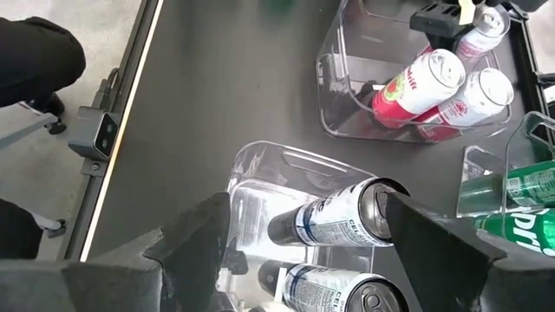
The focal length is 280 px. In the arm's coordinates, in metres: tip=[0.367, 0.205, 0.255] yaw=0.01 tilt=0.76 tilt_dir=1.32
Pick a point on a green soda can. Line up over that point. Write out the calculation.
Green soda can: at (525, 228)
Where the gripper would land: (241, 244)
Offset right in the picture ≈ 0.347 m
Offset up in the picture ≈ 0.021 m
Picture right, in the arm's axes = (cos(yaw), sin(yaw)) = (cos(0.01), sin(0.01)) = (1.000, 0.010)
Picture up, in the arm's axes = (-sin(yaw), cos(yaw)) = (-0.010, 1.000)
Move = offset right * picture right + offset up * picture up = 0.347 * (1.000, 0.010) + 0.021 * (-0.010, 1.000) = (0.347, 0.024) m
Target = tip + move = (0.367, 0.205) + (0.347, 0.024) = (0.714, 0.229) m
Distance to move = sqrt(0.347^2 + 0.024^2) = 0.348 m
Lined up to begin with (within 0.02 m)? 0.348 >= 0.02, so no
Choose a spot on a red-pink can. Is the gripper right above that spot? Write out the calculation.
Red-pink can: at (482, 98)
Where the gripper would land: (241, 244)
Offset right in the picture ≈ 0.283 m
Offset up in the picture ≈ 0.176 m
Picture right, in the arm's axes = (cos(yaw), sin(yaw)) = (cos(0.01), sin(0.01)) = (1.000, 0.010)
Picture up, in the arm's axes = (-sin(yaw), cos(yaw)) = (-0.010, 1.000)
Move = offset right * picture right + offset up * picture up = 0.283 * (1.000, 0.010) + 0.176 * (-0.010, 1.000) = (0.281, 0.179) m
Target = tip + move = (0.367, 0.205) + (0.281, 0.179) = (0.648, 0.384) m
Distance to move = sqrt(0.281^2 + 0.179^2) = 0.333 m
Lined up (within 0.02 m)? 0.333 >= 0.02, so no
